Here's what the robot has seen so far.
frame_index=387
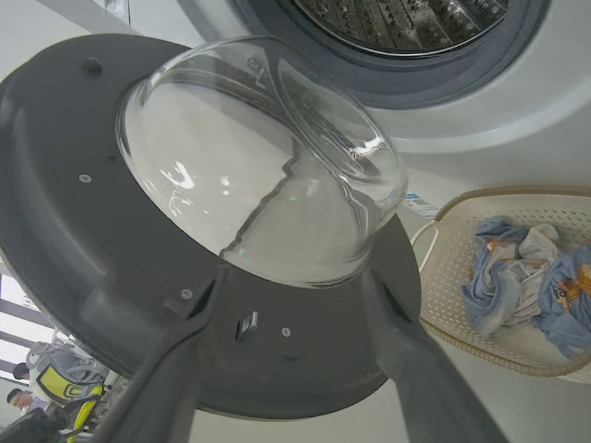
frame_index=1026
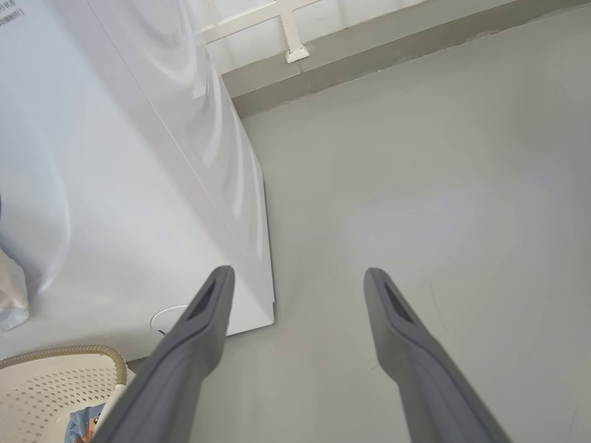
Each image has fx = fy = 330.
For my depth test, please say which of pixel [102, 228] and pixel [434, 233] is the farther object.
pixel [434, 233]
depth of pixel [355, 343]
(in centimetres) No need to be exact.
43 cm
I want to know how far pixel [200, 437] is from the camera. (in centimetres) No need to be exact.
41 cm
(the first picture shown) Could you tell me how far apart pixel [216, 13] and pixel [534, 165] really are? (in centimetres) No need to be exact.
44 cm
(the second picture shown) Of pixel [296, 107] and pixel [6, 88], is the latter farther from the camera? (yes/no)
no
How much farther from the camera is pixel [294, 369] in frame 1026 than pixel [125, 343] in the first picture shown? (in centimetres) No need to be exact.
27 cm
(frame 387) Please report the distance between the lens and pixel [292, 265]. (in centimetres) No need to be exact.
23 cm
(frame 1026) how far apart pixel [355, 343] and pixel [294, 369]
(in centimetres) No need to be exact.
9 cm
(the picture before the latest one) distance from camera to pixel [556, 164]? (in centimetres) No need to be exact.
40 cm
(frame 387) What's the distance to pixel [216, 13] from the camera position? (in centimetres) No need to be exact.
39 cm
